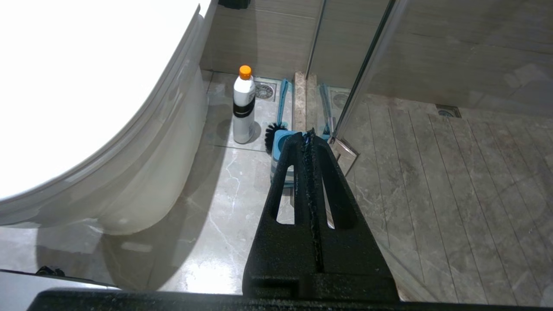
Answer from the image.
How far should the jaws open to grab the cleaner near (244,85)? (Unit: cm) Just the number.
6.1
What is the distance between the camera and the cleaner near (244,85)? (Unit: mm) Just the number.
757
